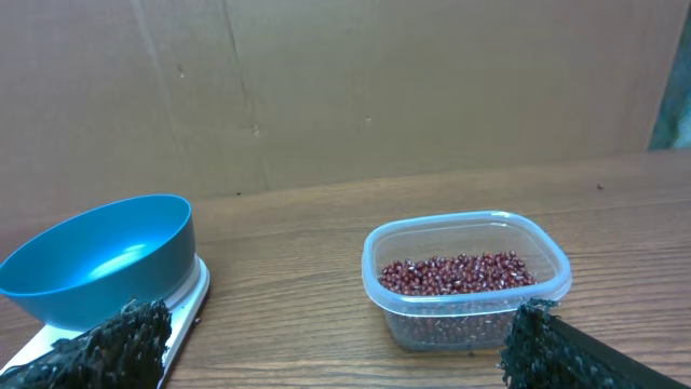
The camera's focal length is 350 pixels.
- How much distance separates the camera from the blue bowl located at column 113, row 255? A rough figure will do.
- Approximately 41 centimeters.
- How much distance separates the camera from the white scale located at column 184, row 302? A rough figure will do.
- Approximately 36 centimeters.
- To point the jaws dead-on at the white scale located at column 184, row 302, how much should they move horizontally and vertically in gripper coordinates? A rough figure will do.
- Left by 16 centimeters, then down by 18 centimeters.
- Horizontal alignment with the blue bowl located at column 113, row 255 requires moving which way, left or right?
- Left.
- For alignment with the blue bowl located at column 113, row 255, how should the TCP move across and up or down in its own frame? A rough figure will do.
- Left by 27 centimeters, then down by 17 centimeters.
